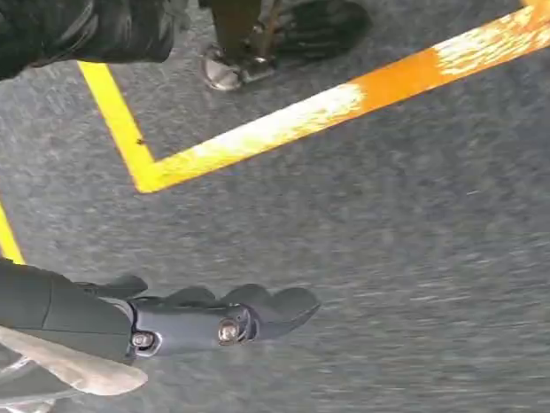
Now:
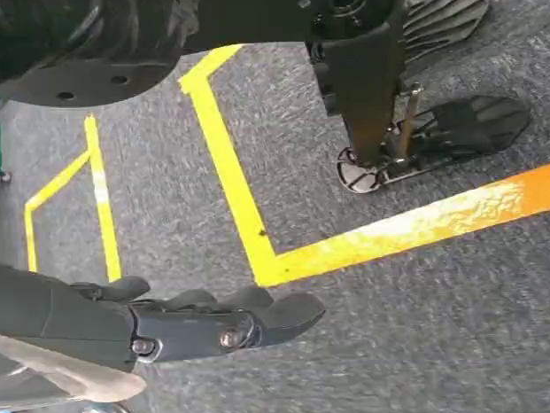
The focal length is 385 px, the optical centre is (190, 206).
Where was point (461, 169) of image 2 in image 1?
[314, 70]
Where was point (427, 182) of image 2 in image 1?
[285, 82]
